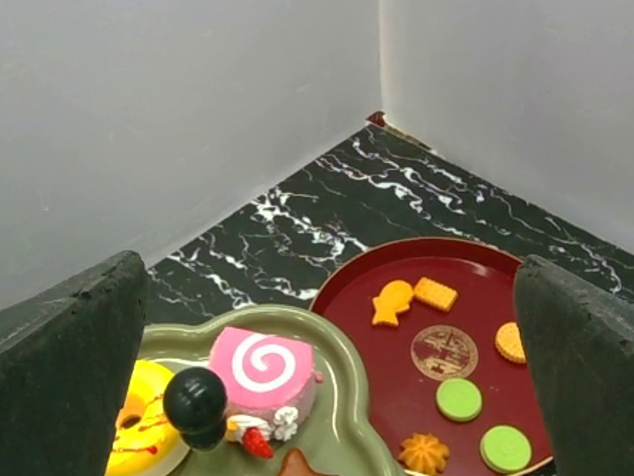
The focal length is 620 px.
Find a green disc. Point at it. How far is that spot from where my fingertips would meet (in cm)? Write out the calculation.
Where the fingertips would meet: at (328, 264), depth ≈ 14.9 cm
Green disc: at (457, 398), depth ≈ 61.0 cm
Ahead = object depth - fingertip depth = 61.0 - 14.9 = 46.1 cm
Right of the fingertips ≈ 12.0 cm
Down from the fingertips ≈ 18.7 cm
Distance = √(ahead² + right² + down²) = √(46.1² + 12.0² + 18.7²) = 51.2 cm
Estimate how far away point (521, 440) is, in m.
0.576
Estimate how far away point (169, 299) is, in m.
0.725
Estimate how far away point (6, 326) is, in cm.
9.7
